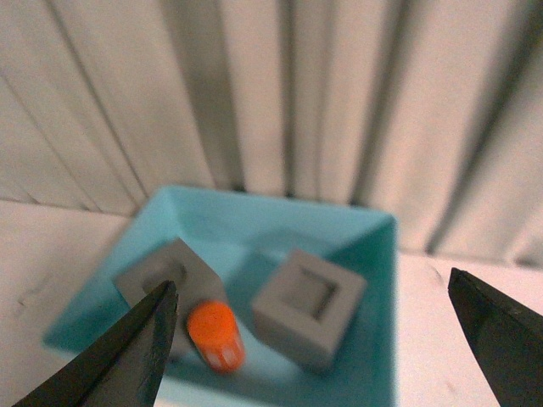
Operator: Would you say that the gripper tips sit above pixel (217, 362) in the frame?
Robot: Yes.
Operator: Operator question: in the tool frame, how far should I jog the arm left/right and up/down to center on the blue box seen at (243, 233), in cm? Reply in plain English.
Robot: The in-plane displacement from the gripper axis to the blue box seen at (243, 233) amounts to 4.9 cm to the left and 20.3 cm down.
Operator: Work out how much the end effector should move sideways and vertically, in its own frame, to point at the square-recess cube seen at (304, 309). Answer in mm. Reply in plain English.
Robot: To center the square-recess cube seen at (304, 309) on the tool axis, the gripper moves 24 mm to the right and 189 mm down.
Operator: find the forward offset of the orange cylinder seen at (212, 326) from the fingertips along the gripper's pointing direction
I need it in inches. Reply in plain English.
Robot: Moving straight along its axis, the tool tip reaches the level of the orange cylinder seen at (212, 326) after 5.9 in.
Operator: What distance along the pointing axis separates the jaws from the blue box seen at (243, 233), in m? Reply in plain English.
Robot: Counting only the direction the gripper points, the blue box seen at (243, 233) is ahead of the jaw tips by 0.321 m.
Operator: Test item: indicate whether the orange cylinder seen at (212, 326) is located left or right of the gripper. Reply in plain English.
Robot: In the photo, the orange cylinder seen at (212, 326) is found to the left of the gripper.
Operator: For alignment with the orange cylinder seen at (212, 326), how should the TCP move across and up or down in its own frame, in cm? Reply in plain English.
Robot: The sideways and vertical offset from the gripper's axis to the orange cylinder seen at (212, 326) is 6.6 cm to the left and 19.3 cm down.
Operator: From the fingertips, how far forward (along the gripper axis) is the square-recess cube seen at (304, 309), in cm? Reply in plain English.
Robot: In the gripper's forward direction, the gap from the tips to the square-recess cube seen at (304, 309) measures 16.7 cm.
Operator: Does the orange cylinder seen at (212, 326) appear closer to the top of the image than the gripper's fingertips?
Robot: No.
